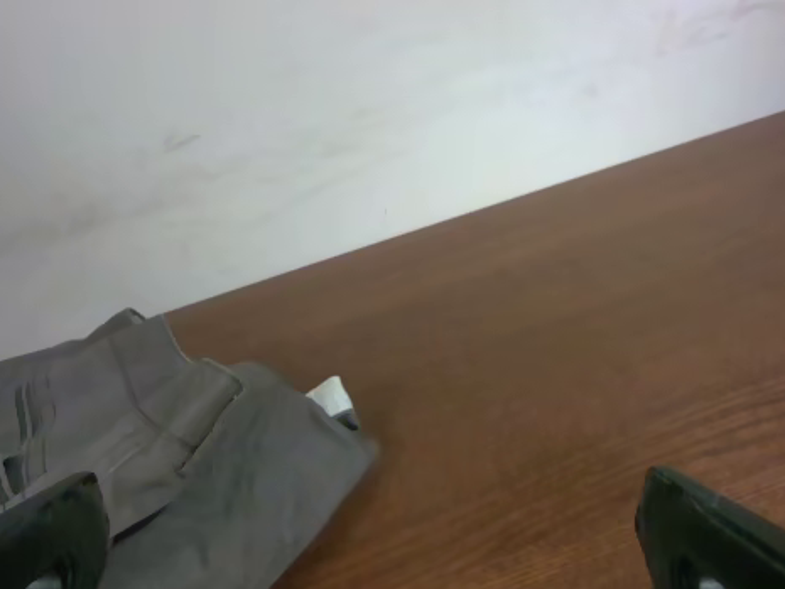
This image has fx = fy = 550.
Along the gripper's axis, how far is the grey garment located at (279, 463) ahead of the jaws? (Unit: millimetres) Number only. 149
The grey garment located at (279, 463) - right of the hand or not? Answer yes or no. No
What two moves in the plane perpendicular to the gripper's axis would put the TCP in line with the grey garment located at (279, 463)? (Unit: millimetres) 50 to the left, then 128 down
